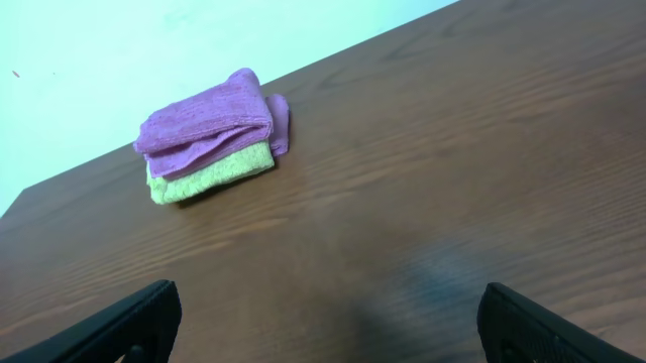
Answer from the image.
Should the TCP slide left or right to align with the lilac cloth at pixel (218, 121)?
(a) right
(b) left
(b) left

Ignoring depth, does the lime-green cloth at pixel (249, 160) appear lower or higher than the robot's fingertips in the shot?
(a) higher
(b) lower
(a) higher

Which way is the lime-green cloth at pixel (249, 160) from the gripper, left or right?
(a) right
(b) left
(b) left

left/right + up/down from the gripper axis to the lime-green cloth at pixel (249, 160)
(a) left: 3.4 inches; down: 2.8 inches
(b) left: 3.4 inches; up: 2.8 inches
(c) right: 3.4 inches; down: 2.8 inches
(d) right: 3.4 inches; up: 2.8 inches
(a) left: 3.4 inches; down: 2.8 inches

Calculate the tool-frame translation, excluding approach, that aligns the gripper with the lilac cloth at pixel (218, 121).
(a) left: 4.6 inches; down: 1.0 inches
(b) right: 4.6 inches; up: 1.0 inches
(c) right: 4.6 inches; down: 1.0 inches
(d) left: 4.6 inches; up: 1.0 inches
(a) left: 4.6 inches; down: 1.0 inches

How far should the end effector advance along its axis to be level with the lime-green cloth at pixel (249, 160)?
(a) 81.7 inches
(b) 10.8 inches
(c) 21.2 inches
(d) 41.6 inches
(b) 10.8 inches

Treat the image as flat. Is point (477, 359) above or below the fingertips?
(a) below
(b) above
(a) below

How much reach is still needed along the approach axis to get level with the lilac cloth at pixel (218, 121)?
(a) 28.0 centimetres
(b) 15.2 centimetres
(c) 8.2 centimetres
(a) 28.0 centimetres

